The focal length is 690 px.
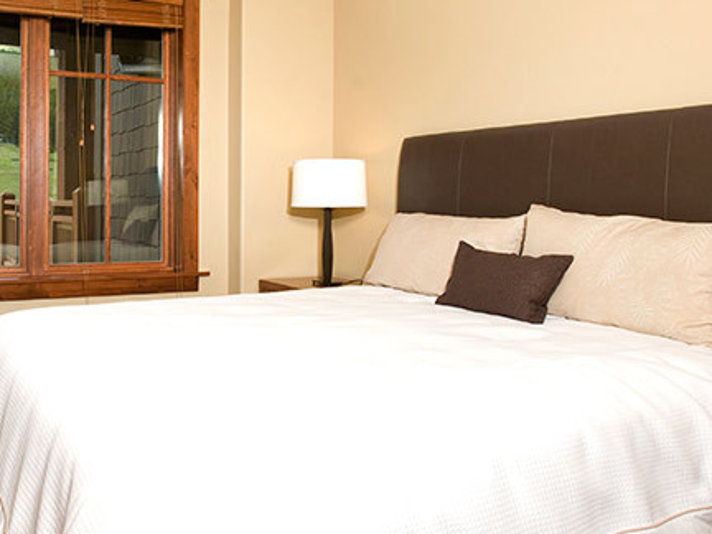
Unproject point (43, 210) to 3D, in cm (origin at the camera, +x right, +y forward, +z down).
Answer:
(-172, 359, -31)

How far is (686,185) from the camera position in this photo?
8.33ft

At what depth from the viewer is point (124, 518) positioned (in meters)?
1.03

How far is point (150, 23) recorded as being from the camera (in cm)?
380

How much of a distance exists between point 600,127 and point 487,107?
70cm

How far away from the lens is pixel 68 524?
107 cm

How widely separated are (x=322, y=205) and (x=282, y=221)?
0.55 meters

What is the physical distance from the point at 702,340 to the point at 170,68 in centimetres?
305

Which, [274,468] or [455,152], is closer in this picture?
[274,468]

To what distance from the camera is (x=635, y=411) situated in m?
1.71

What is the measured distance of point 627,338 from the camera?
222 centimetres

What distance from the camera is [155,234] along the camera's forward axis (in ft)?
13.1

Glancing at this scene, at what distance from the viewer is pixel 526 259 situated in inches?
104

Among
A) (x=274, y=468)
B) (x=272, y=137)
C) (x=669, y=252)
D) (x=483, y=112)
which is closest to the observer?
(x=274, y=468)

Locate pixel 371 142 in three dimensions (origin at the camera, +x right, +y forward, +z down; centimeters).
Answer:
(8, 411, -74)

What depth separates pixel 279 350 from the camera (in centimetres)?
186

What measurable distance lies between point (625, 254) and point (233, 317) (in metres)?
1.31

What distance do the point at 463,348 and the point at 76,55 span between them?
2854 mm

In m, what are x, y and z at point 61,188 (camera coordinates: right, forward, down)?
(-1.63, 3.63, -0.43)

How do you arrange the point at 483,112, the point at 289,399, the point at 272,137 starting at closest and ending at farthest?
the point at 289,399 → the point at 483,112 → the point at 272,137

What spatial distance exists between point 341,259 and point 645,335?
235cm

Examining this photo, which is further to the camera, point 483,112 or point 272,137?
point 272,137
